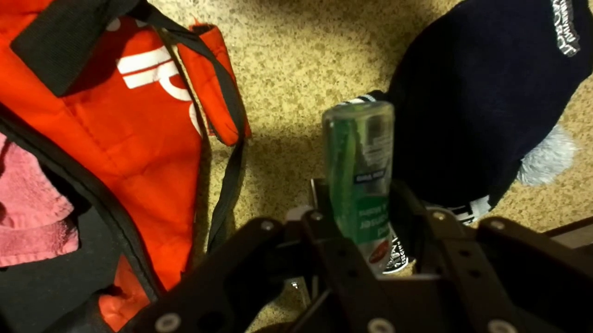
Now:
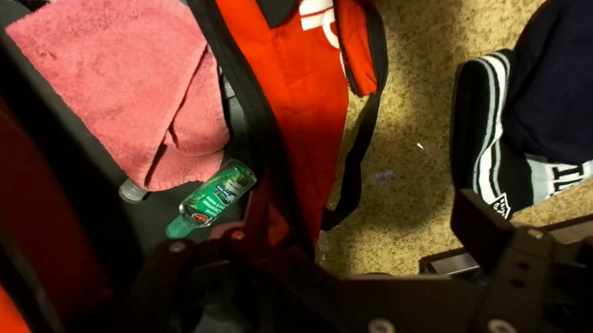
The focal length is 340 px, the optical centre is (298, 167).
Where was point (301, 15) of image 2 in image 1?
[122, 73]
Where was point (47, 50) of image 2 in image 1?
out of view
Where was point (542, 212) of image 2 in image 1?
hidden
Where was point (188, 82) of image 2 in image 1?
[2, 151]
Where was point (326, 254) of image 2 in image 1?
hidden
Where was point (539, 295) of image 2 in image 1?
on the gripper
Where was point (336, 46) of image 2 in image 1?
[184, 99]
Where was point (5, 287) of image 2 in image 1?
out of view
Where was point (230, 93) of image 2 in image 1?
hidden
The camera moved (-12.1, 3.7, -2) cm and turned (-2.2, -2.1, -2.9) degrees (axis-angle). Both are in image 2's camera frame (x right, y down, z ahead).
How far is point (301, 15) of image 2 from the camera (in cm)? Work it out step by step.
Match in image 1: (122, 73)
Lens distortion: small
Corrected for the turn = (122, 73) rotated by (2.2, 2.1, 2.9) degrees = (141, 52)
Parallax in x = 141 − 301 = -160 px
Pixels from centre = 141 − 298 = -157 px
Depth = (focal length × move right − pixels from centre × move ahead) ÷ parallax = (340 × (-12.1) − (-157) × (-2)) ÷ (-160) = (-4114 − 314) ÷ (-160) = -4428 ÷ (-160) = 27.7 cm
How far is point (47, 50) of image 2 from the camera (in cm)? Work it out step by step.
Match in image 1: out of view, so can't triangulate
Estimated depth ≈ 24.2 cm
